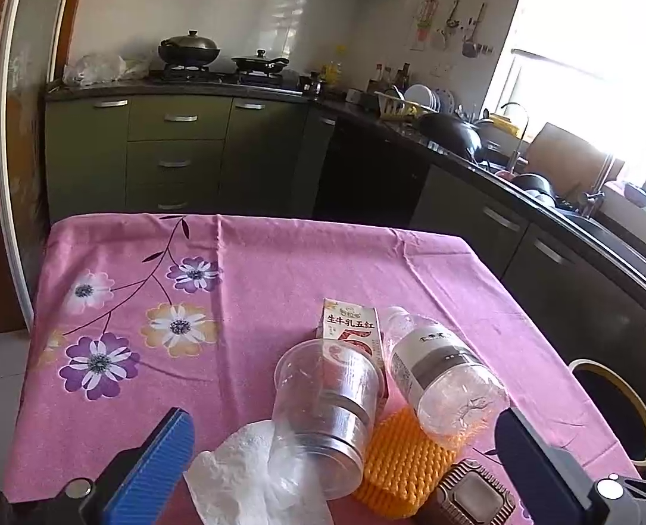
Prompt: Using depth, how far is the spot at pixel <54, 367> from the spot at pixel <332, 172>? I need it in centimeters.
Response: Somewhere around 150.6 centimeters.

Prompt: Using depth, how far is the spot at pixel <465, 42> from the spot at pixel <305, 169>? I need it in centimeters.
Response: Somewhere around 109.3 centimeters.

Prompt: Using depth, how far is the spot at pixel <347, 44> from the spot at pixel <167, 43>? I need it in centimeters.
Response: Somewhere around 120.8 centimeters.

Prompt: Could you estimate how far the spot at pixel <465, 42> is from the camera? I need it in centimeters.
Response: Its depth is about 154.9 centimeters.

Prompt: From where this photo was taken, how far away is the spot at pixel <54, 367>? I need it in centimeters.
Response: It's roughly 23.9 centimeters from the lens.

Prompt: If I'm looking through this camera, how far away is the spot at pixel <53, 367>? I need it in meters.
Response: Close to 0.239 meters.

